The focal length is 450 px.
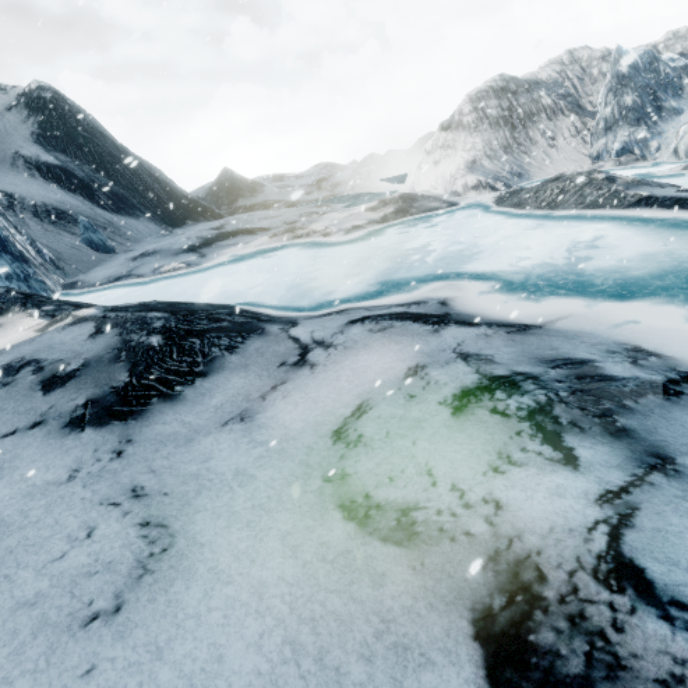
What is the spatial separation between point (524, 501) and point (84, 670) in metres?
2.74

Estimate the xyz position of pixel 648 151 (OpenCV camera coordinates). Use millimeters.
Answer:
(13059, -8290, 18286)

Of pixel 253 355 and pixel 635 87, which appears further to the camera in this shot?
pixel 635 87

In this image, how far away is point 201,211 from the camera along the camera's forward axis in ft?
103

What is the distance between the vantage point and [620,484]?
285 cm

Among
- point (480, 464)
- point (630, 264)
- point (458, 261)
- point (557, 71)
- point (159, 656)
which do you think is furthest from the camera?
point (557, 71)

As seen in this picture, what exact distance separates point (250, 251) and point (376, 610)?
51.8ft

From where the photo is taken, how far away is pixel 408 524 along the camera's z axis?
3.02 meters

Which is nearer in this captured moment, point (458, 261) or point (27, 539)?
point (27, 539)

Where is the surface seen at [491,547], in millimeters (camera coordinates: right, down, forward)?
(857, 1168, 2659)

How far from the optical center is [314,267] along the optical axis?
44.4 ft

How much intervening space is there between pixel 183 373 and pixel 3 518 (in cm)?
260

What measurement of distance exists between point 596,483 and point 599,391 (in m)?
1.27

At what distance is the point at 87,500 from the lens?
4.10m

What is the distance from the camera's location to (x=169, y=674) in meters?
2.60

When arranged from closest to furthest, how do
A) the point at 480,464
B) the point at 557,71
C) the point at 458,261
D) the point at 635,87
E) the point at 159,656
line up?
the point at 159,656 < the point at 480,464 < the point at 458,261 < the point at 635,87 < the point at 557,71

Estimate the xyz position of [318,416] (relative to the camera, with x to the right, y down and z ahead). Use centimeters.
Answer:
(-25, 72, 462)

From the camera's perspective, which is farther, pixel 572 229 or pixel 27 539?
pixel 572 229

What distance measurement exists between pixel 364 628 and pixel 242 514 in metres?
1.42

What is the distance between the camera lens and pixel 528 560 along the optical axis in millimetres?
2525

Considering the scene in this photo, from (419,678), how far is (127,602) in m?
1.95

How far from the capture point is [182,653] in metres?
2.69

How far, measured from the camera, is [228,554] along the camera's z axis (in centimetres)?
326
